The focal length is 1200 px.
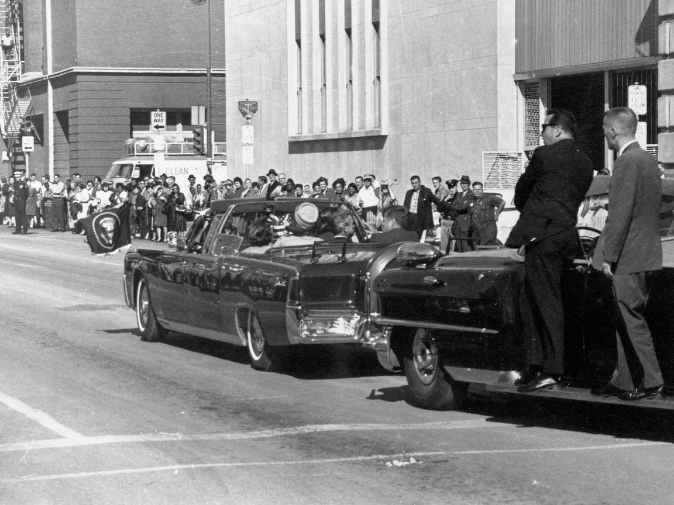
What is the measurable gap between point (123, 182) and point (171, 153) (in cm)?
413

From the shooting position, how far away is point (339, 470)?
682cm

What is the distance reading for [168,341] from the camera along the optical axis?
13122 mm

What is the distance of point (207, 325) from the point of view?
38.0 feet

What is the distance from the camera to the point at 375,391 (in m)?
9.79

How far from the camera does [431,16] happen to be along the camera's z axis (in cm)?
2732

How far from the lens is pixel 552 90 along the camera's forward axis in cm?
2466

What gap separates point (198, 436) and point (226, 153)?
33.5 meters

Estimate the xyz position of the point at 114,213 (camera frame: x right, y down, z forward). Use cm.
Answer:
(-265, -47, 1429)

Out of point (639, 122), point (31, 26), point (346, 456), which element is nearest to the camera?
point (346, 456)

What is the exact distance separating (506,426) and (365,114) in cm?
2335

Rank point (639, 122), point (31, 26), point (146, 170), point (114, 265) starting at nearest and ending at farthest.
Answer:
point (639, 122) < point (114, 265) < point (146, 170) < point (31, 26)

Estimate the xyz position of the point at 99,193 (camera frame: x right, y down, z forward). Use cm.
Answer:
(-762, -188, 3843)

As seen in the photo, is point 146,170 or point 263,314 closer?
point 263,314

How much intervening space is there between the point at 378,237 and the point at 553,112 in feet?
10.8

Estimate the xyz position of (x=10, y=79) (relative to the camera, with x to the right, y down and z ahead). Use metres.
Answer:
(-17.09, -9.04, 62.81)

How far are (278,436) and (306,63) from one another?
88.3 feet

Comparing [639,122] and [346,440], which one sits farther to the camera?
[639,122]

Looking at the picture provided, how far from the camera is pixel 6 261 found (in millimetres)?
25906

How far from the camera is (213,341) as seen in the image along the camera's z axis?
13109mm

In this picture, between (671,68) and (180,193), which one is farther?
(180,193)

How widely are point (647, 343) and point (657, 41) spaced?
1467cm

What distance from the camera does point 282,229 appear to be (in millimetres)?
11936
